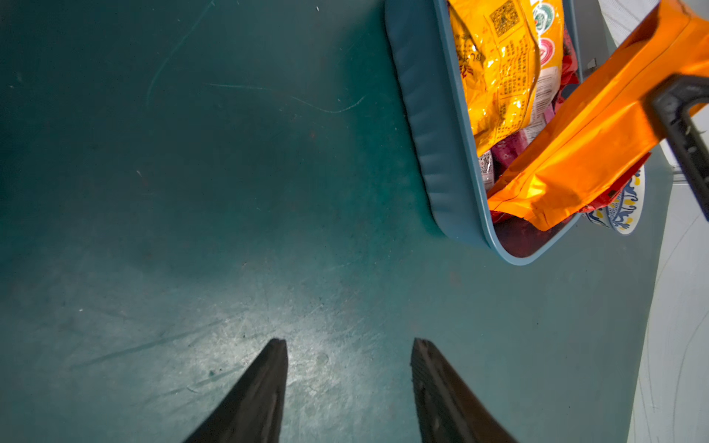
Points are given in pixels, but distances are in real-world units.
I'd like to know the distance between pixel (567,198) and pixel (480,263). Reply in plain English.
Answer: roughly 11.1 cm
Compute the depth of pixel (376,132) in camera coordinates. Reply in plain English.
Answer: Roughly 19.9 cm.
Determine whether pixel (579,209) is located at a distance greater than 10 cm from the camera. (Y/N)
Answer: Y
does pixel (200,356) exceed 30 cm in distance from the camera
(Y/N)
Answer: N
Give me the depth of pixel (357,243). Reply in plain English.
Answer: It's about 19.5 cm away.
Based on this photo, what's the distance between pixel (524,257) and pixel (579,209)? Reply in plain English.
Answer: The distance is about 4.7 cm.
Quick check: how far is pixel (200,356) from pixel (376,132)? Reply in plain English.
Answer: Estimated: 18.7 cm.
